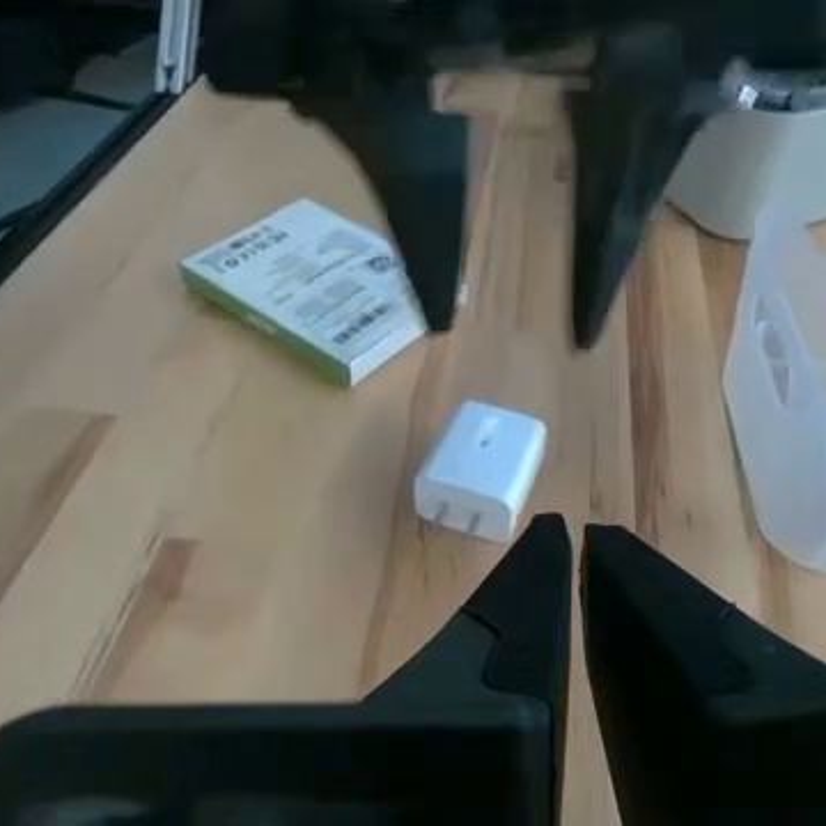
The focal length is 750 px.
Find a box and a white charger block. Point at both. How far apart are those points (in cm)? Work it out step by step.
Box: pixel (822, 161), depth ~ 42.6 cm
White charger block: pixel (480, 469), depth ~ 27.8 cm
Gap across the image ~ 25.2 cm
Depth gap = 42.6 - 27.8 = 14.8 cm
Straight-line distance = sqrt(gap across the image**2 + depth gap**2) = sqrt(25.2**2 + 14.8**2) = 29.2 cm
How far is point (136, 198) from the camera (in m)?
0.435
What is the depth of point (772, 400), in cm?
28.7
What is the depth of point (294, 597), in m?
0.263
